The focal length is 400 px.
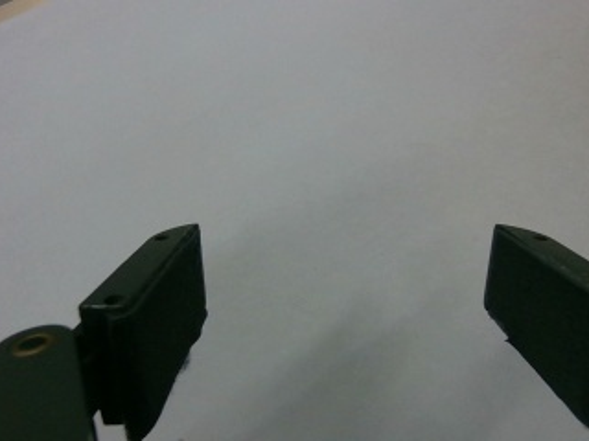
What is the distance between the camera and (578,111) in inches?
6.82

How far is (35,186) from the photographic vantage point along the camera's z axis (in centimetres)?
20.9

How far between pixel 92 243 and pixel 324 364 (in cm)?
11.6

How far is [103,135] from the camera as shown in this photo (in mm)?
223

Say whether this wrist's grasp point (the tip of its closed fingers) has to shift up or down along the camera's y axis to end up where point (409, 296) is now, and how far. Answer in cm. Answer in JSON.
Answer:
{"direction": "down", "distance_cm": 2.0}

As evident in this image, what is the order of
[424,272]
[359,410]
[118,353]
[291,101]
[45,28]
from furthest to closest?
[45,28] > [291,101] > [424,272] > [359,410] > [118,353]

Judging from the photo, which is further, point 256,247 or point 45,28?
point 45,28

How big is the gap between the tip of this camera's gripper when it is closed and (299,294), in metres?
0.04

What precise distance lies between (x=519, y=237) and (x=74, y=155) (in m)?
0.22

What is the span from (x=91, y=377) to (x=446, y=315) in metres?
0.11

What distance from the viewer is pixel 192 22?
27.6 cm

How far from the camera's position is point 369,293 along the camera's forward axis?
0.14 meters

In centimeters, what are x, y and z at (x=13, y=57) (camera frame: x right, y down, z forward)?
(-19.8, -11.5, 29.0)

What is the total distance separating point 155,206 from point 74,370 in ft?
0.45

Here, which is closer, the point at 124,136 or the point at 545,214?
the point at 545,214

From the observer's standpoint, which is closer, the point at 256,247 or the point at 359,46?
the point at 256,247

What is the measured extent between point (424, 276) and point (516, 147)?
2.97 inches

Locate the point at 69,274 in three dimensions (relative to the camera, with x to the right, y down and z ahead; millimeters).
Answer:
(-95, 23, 174)

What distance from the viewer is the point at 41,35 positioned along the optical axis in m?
0.30

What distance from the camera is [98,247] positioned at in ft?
0.59

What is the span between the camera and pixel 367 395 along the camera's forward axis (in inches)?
4.94

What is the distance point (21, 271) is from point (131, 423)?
5.60 inches

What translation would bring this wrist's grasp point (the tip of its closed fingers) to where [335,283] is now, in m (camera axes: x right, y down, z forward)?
(0.000, 0.016, 0.036)

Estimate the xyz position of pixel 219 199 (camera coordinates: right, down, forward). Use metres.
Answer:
(-0.033, -0.009, 0.182)

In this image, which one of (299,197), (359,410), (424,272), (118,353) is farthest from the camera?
(299,197)

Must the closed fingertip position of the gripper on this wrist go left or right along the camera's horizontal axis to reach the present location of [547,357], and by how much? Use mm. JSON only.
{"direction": "right", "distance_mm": 35}

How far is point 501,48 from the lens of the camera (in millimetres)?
206
